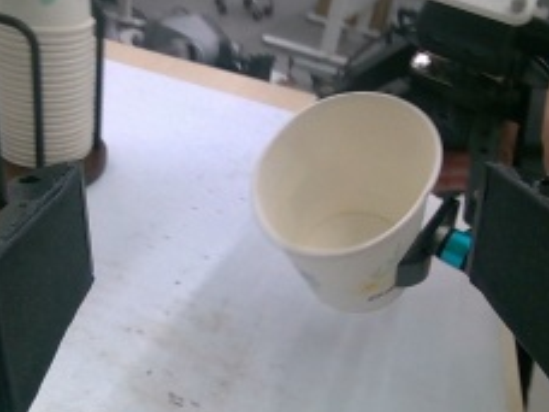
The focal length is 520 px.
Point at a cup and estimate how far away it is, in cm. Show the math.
Pixel: (352, 157)
Edge pixels: (310, 288), (371, 92)
Span in the image = sqrt((371 - 310)^2 + (288 - 92)^2) = 205 px
Actual span ≈ 8.4 cm
Depth = focal length * actual span / span in the image = 520 * 8.4 / 205 = 21.3 cm
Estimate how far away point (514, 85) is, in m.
0.23
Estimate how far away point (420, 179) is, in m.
0.20
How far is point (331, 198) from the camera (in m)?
0.23
